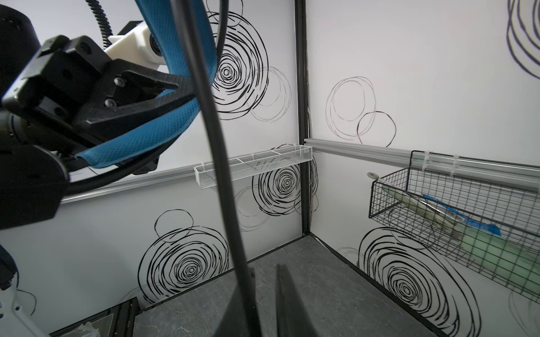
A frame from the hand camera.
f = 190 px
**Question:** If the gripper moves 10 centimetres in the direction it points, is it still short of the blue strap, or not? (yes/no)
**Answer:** no

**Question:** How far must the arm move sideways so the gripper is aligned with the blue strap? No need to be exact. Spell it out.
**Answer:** left: seven centimetres

